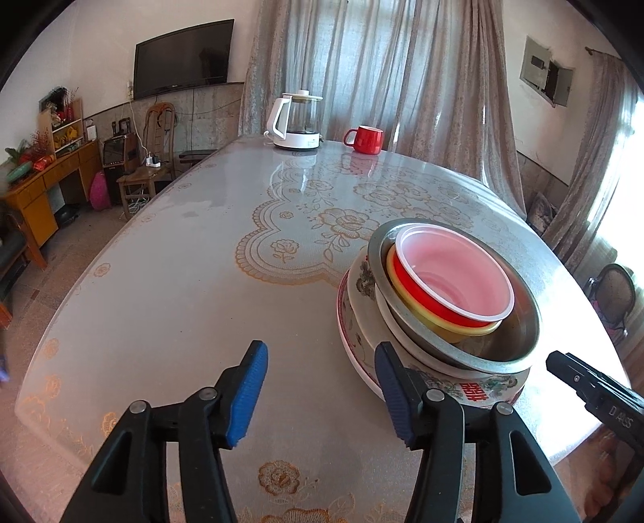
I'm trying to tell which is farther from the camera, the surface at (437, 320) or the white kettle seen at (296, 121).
The white kettle seen at (296, 121)
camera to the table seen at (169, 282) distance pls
Approximately 0.220 m
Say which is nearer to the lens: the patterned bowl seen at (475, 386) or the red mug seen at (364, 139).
The patterned bowl
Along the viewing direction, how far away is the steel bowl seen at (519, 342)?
Approximately 0.148 m
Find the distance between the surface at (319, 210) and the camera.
Approximately 0.366 m
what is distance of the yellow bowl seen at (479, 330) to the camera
Approximately 0.145 m
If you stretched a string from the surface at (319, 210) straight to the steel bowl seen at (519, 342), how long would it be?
Approximately 0.314 m
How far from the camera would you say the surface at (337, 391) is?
Approximately 0.168 m
